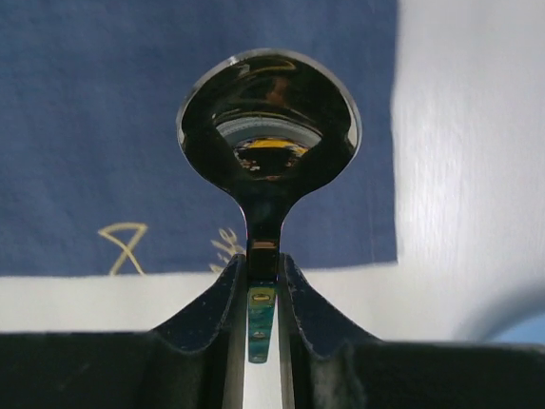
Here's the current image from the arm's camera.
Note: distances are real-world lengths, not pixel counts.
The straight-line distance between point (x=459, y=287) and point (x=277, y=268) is 24 centimeters.
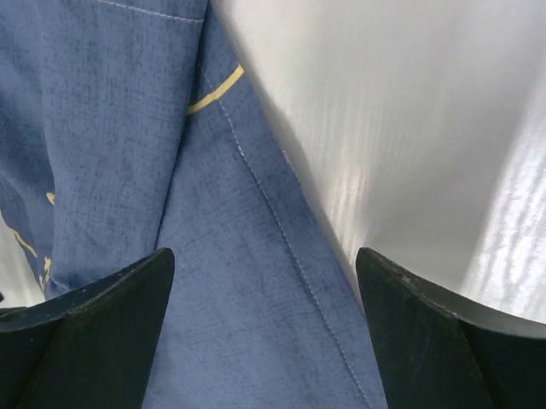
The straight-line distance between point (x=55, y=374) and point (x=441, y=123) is 13 centimeters.
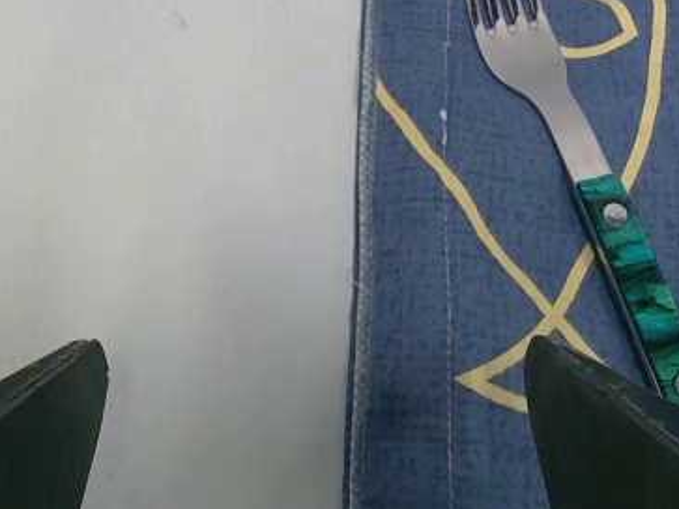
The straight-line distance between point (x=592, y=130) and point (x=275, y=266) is 10 centimeters.
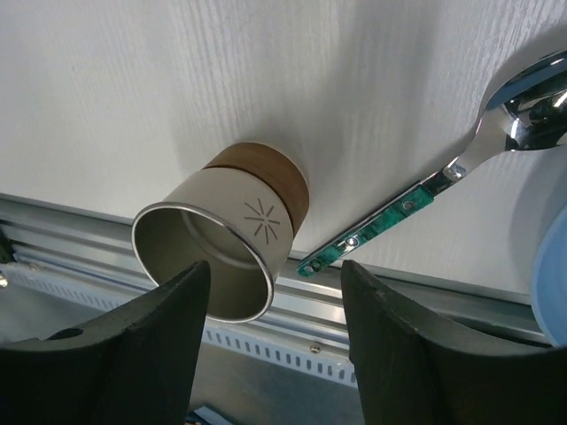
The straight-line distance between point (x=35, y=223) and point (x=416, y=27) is 40 centimeters.
